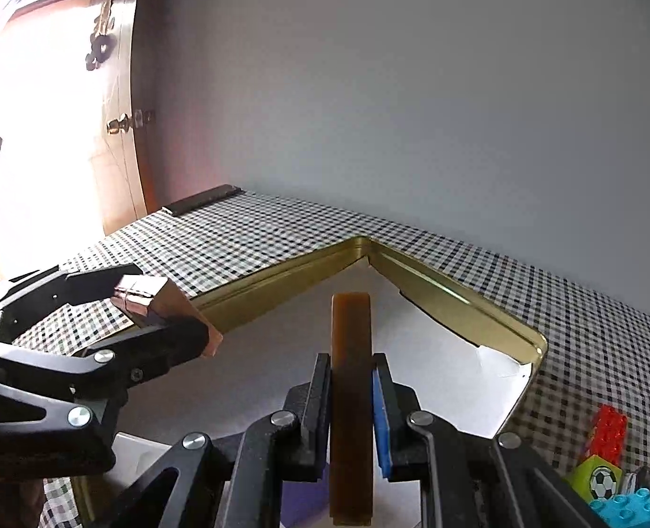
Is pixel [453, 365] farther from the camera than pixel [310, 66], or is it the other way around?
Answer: Pixel [310, 66]
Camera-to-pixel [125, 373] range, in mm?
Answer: About 75 millimeters
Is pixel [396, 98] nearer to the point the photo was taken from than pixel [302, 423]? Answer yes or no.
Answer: No
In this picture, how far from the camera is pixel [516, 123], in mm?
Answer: About 285 millimeters
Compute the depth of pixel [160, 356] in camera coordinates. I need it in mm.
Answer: About 90 millimeters
